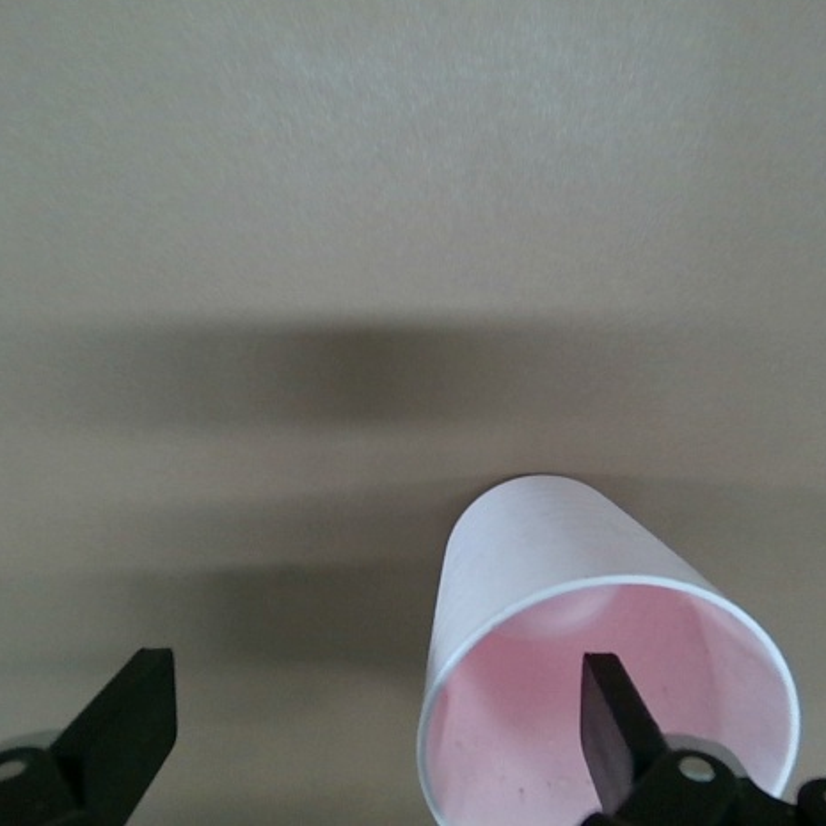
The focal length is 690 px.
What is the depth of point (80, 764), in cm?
11.3
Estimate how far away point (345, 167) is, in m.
0.18
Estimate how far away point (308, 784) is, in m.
0.24
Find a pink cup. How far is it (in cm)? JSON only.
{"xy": [555, 578], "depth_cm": 13.7}
